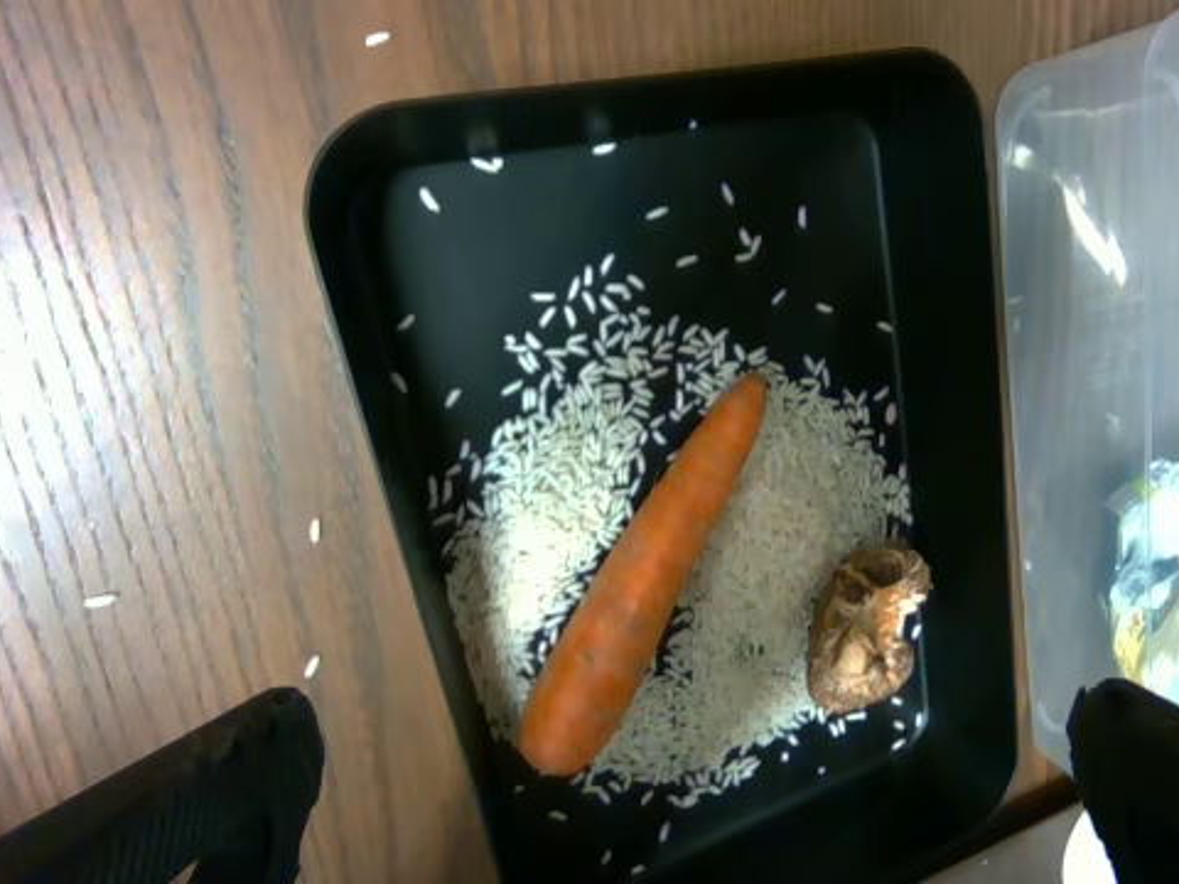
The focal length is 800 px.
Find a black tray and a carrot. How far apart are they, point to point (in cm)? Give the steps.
Black tray: pixel (843, 136), depth ≈ 25.8 cm
Carrot: pixel (603, 654), depth ≈ 23.1 cm
Offset across the image ≈ 17.7 cm
Depth offset = 25.8 − 23.1 = 2.7 cm
Distance = √(offset across the image² + depth offset²) = √(17.7² + 2.7²) = 17.9 cm
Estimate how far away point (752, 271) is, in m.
0.25
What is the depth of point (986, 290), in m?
0.25
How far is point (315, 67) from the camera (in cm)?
19.6
